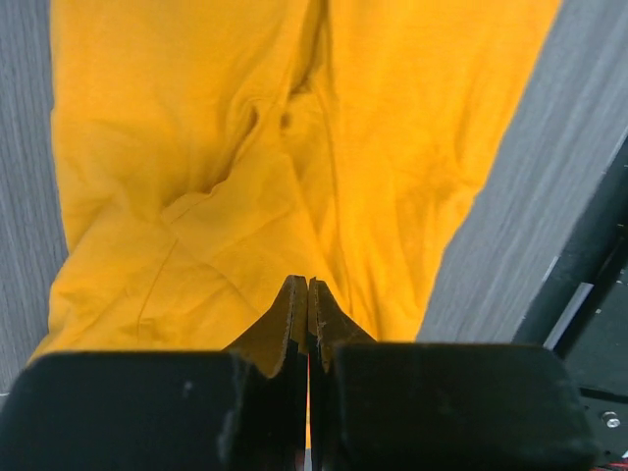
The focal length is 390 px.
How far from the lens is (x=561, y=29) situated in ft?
0.559

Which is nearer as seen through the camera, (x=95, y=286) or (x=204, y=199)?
(x=204, y=199)

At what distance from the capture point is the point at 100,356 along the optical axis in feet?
0.112

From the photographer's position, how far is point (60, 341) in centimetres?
21.3

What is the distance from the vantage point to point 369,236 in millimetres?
204

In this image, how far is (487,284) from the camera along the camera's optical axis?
230 mm

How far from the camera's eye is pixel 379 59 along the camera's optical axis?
167mm

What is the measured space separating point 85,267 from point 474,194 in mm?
205

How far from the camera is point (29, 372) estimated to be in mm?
33

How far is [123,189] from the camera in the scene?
0.181m

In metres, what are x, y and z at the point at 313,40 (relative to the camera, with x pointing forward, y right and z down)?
(0.167, -0.001, -0.086)

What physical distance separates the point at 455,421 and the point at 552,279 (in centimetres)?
25.8

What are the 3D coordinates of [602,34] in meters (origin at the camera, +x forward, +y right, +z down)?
(0.171, 0.129, -0.091)

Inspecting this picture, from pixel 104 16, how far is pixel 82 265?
11.9cm

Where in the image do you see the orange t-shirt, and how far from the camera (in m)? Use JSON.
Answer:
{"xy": [197, 147], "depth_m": 0.174}

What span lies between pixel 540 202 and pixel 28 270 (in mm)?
295

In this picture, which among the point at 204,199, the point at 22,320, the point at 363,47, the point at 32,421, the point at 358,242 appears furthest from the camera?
the point at 22,320

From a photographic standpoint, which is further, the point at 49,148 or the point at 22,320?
the point at 22,320
